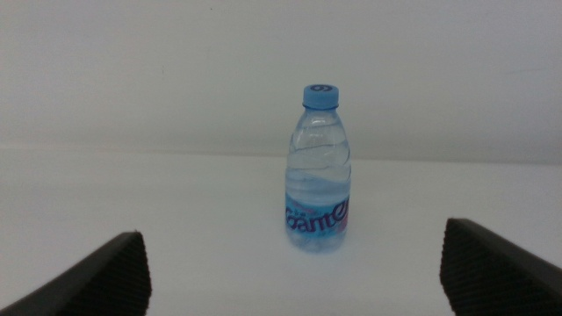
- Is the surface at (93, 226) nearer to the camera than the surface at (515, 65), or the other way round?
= surface at (93, 226)
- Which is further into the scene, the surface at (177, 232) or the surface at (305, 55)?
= surface at (305, 55)
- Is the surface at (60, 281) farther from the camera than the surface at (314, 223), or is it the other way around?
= surface at (314, 223)
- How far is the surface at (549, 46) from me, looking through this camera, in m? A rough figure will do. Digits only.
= 0.56
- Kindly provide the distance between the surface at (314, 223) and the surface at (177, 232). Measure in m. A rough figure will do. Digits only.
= 0.16
